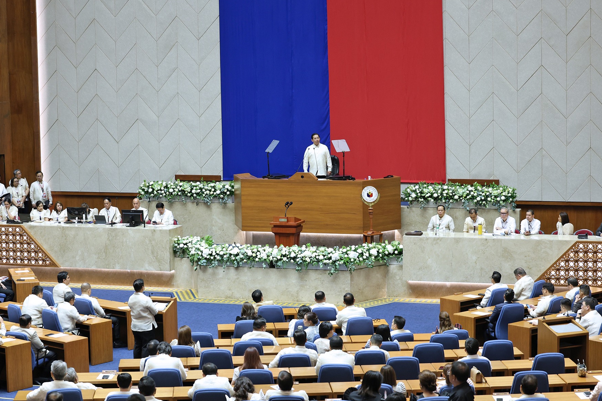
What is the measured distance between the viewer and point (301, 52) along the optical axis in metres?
35.8

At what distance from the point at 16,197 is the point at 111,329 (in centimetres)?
1446

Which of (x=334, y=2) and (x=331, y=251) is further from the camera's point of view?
(x=334, y=2)

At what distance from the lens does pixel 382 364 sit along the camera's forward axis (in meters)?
15.9

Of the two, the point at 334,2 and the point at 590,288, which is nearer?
the point at 590,288

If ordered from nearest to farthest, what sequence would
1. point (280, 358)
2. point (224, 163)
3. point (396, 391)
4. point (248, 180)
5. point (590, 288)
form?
1. point (396, 391)
2. point (280, 358)
3. point (590, 288)
4. point (248, 180)
5. point (224, 163)

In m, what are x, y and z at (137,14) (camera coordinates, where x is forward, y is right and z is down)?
(37.54, -4.19, -4.76)

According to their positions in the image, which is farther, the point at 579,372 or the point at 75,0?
the point at 75,0

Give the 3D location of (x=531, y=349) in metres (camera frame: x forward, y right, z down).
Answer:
(19.71, 3.10, 2.01)

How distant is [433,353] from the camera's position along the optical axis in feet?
54.1

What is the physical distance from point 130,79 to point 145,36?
120 centimetres

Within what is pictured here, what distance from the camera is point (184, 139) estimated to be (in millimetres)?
37461

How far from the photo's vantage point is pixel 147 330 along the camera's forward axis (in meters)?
20.1

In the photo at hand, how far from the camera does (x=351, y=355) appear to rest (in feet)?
51.7

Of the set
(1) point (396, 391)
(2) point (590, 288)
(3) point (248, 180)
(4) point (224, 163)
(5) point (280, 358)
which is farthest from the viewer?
(4) point (224, 163)

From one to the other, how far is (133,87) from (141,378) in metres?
25.2

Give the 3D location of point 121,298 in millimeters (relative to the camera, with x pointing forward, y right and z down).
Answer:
(27124, -3333, 1821)

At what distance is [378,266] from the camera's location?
1056 inches

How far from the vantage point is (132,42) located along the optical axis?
37.7 metres

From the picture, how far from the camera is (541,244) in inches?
995

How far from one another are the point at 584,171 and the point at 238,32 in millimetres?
9509

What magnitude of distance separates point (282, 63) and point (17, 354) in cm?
1865

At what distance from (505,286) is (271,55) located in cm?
1535
